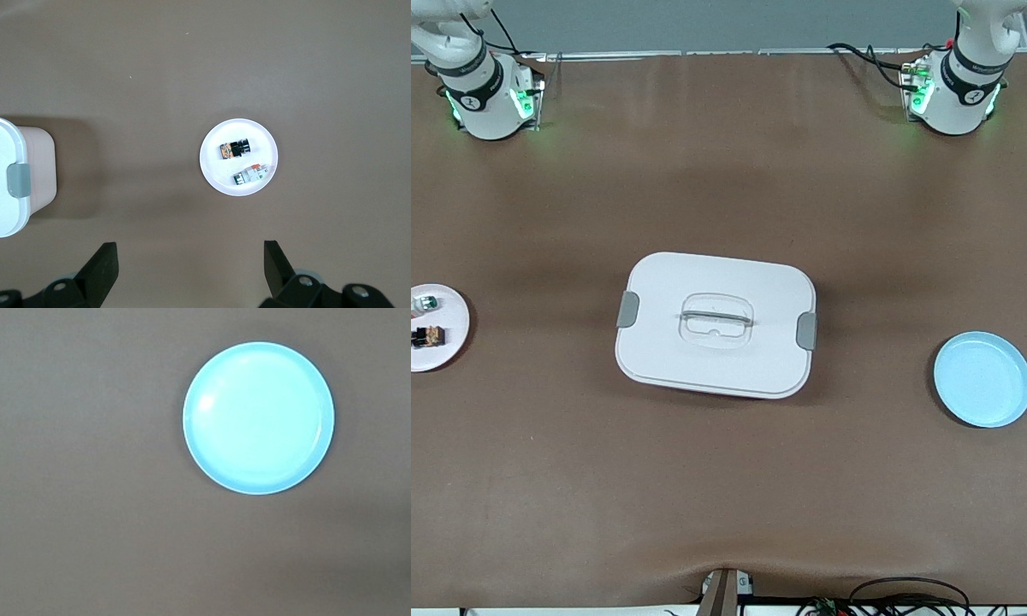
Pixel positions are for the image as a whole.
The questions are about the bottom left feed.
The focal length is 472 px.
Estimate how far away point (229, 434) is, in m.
0.594
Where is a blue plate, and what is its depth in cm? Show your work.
Position in the image: (260, 418)
Edges: (182, 418), (334, 418)
Size in the image = 334 - 182 = 152 px
Real size: about 18.7 cm
Distance = focal length * real size / size in the image = 472 * 18.7 / 152 = 58.1 cm
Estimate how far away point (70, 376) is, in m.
0.593
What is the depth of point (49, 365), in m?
0.592
